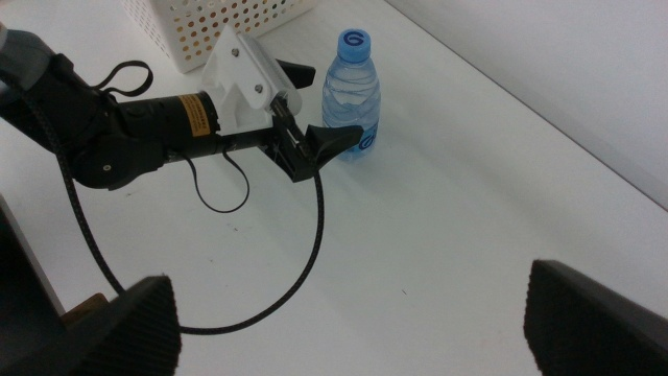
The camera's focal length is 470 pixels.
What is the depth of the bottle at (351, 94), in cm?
50.2
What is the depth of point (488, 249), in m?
0.517
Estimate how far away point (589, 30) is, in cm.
55.7
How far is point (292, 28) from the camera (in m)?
0.689
